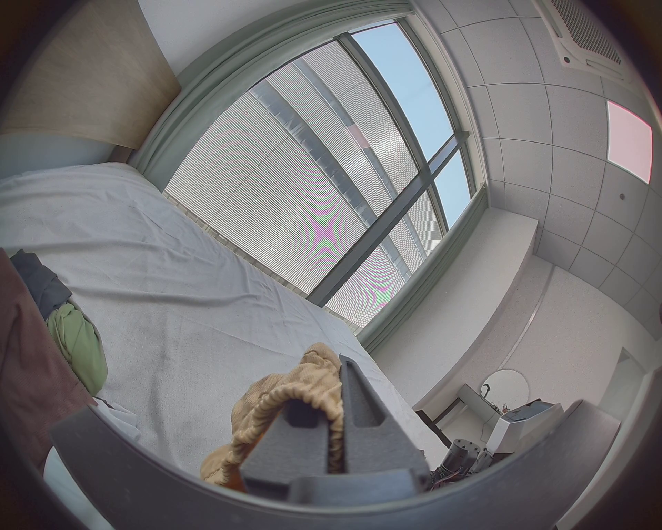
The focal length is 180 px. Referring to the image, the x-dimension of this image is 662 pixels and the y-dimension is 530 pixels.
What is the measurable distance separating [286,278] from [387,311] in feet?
3.685

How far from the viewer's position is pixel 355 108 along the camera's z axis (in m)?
1.069

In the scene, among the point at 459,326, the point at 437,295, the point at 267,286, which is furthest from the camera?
the point at 437,295

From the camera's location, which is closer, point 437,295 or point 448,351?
point 448,351

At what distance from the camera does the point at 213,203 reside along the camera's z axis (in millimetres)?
920

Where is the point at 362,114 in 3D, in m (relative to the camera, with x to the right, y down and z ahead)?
(0.249, -1.154, 1.110)

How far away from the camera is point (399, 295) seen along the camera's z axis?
1.841m

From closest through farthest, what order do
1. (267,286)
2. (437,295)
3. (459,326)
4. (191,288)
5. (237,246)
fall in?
(191,288) → (267,286) → (237,246) → (459,326) → (437,295)

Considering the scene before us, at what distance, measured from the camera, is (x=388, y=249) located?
1.649 m

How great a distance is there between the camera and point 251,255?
1166mm

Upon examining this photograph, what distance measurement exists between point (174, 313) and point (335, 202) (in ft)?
4.009

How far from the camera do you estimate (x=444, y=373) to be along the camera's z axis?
4.776ft

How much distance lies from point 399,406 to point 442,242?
1.774m

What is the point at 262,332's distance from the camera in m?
0.566

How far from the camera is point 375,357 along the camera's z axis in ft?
6.469

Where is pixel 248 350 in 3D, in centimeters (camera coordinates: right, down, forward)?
(-22.8, 23.6, 44.0)

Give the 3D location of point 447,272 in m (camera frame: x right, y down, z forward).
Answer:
(1.498, 0.092, 2.048)

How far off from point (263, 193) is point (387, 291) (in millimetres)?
1518

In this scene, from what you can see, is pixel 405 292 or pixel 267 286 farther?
pixel 405 292

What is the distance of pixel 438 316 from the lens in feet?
5.999

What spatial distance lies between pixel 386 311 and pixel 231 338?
167.0 centimetres

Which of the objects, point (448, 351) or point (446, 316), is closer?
point (448, 351)

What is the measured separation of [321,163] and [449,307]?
1992mm
